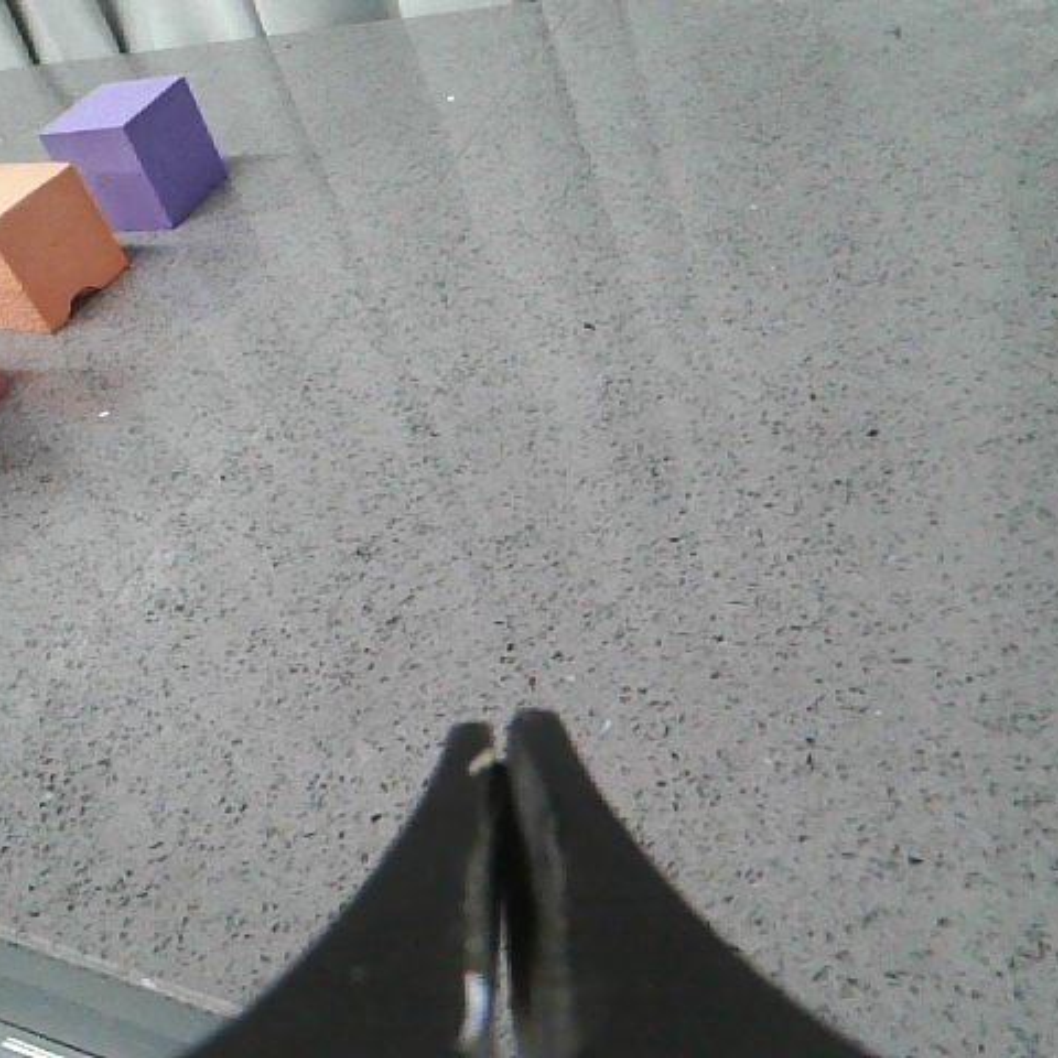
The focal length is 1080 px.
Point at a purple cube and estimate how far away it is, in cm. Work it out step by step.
Position in the image: (137, 142)
Opposite edges: (95, 90), (190, 208)
Apparent span = sqrt((190 - 95)**2 + (208 - 90)**2) = 151 px
Actual span ~ 8.0 cm
Depth = focal length * actual span / apparent span = 1080 * 8.0 / 151 = 57.2 cm
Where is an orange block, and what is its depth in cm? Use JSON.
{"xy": [18, 241], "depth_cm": 51.4}
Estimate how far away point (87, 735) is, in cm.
33.3
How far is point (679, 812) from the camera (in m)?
0.266
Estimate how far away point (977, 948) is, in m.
0.227
